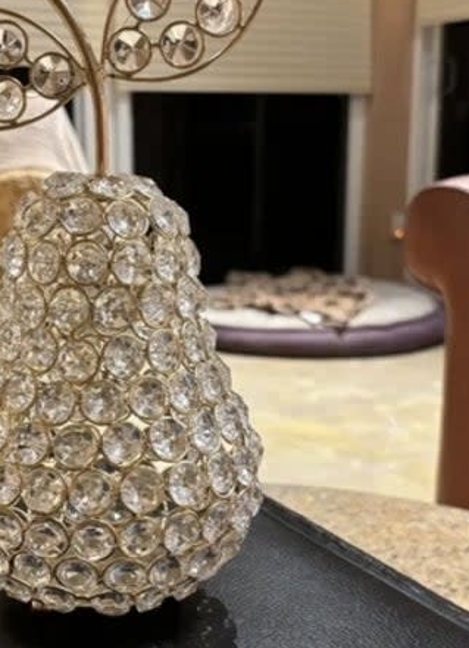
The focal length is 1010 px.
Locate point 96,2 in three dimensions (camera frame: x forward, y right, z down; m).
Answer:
(3.81, -0.52, -1.20)

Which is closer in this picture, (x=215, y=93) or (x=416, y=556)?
(x=416, y=556)

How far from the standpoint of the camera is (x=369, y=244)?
4.56 m

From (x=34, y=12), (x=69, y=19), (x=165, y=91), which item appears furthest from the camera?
(x=165, y=91)

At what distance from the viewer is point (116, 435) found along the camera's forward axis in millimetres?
507

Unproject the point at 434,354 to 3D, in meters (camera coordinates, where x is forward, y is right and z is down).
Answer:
(3.41, 0.66, 0.10)

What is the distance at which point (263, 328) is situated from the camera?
3.34 m

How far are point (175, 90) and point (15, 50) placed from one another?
377 cm

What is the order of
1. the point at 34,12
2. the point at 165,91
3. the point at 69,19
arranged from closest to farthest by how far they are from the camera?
the point at 69,19, the point at 34,12, the point at 165,91

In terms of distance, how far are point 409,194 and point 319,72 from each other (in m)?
0.65

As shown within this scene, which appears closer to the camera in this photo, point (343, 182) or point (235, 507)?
point (235, 507)

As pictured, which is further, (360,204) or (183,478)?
(360,204)

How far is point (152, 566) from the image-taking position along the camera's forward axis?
51cm

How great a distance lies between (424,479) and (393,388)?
813 mm

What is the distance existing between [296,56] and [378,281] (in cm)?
99

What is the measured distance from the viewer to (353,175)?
453 cm

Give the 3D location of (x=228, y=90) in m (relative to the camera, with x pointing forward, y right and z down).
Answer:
(4.10, -0.03, -0.93)

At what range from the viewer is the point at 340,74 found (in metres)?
4.36

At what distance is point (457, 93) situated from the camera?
173 inches

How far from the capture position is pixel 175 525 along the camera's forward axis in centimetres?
51

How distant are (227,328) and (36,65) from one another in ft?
9.29

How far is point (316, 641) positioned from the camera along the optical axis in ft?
1.76

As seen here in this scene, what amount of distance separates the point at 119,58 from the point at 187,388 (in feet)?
0.59
